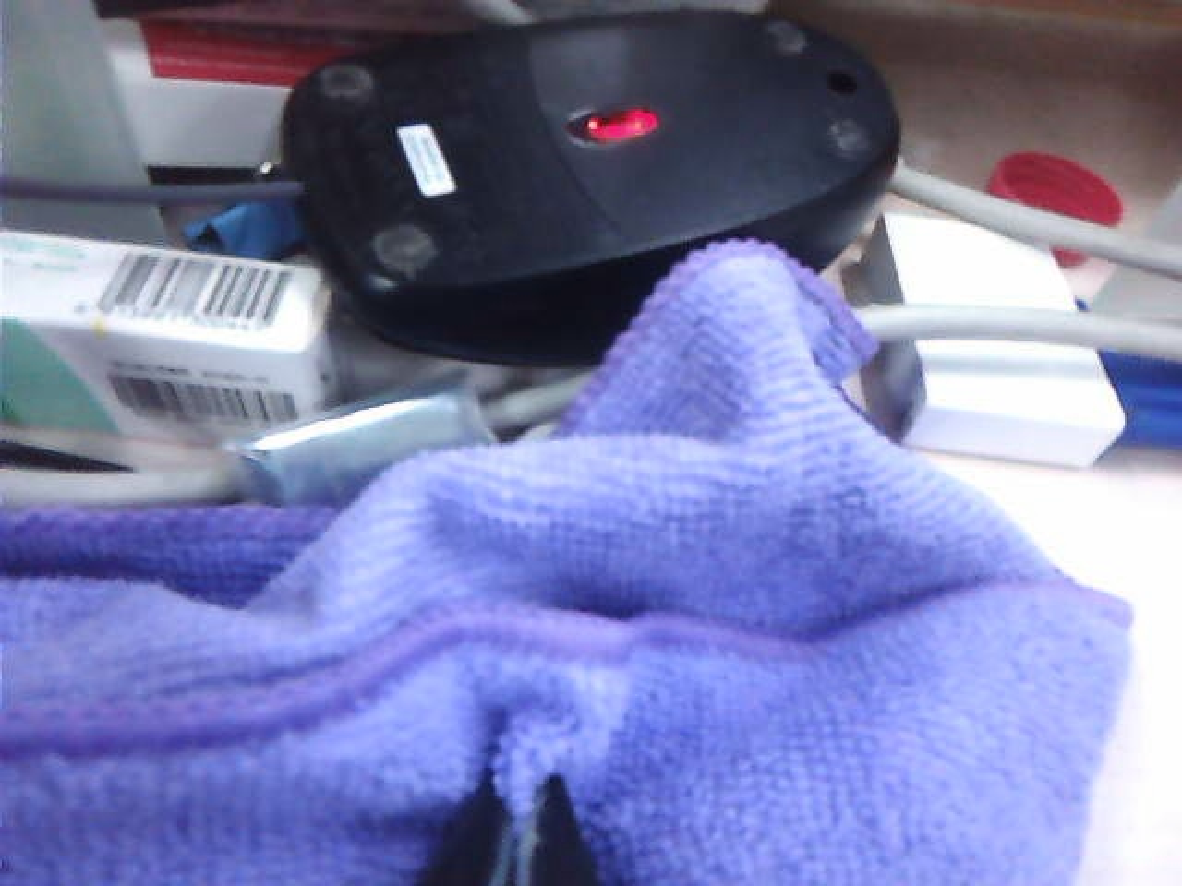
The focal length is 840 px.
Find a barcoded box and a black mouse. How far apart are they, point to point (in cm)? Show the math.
Barcoded box: at (157, 333), depth ≈ 12.2 cm
Black mouse: at (591, 155), depth ≈ 13.7 cm
Offset in the image plane ≈ 7.0 cm
Depth offset = 13.7 − 12.2 = 1.5 cm
Straight-line distance = √(offset in the image plane² + depth offset²) = √(7.0² + 1.5²) = 7.2 cm
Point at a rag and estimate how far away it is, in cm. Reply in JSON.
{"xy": [610, 611], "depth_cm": 10.7}
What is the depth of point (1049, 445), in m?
0.162
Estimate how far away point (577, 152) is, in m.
0.137
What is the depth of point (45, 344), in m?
0.122
